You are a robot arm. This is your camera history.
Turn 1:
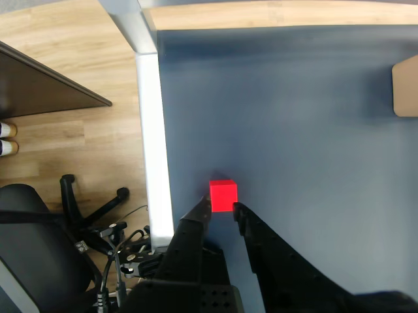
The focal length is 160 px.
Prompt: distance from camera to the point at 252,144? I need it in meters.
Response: 0.204

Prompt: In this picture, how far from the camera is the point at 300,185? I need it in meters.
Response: 0.205

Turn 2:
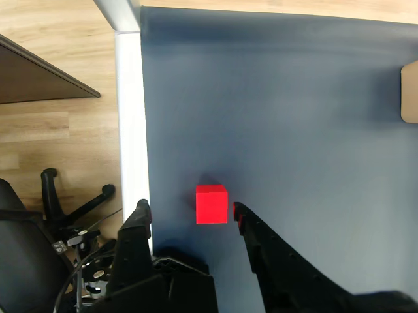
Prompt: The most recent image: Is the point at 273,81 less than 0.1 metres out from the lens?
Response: No

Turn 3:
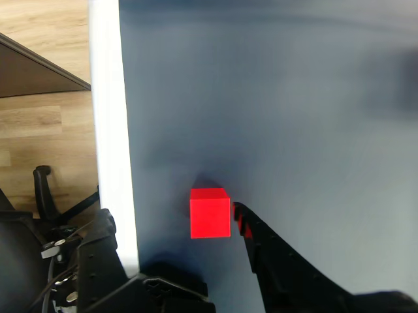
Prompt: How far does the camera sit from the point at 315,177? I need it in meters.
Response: 0.186

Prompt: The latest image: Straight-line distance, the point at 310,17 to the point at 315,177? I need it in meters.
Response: 0.179

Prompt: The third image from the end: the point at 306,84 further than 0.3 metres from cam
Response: No

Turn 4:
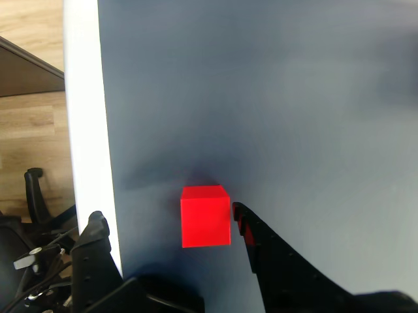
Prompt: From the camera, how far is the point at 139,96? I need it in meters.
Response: 0.170

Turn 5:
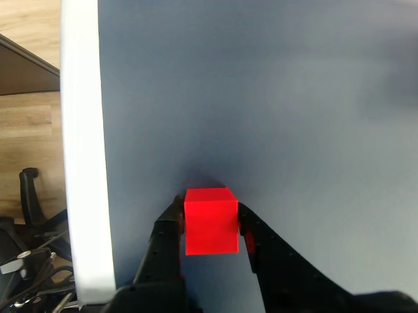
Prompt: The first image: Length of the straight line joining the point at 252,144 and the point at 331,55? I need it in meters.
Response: 0.154

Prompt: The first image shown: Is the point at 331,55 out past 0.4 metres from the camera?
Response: No

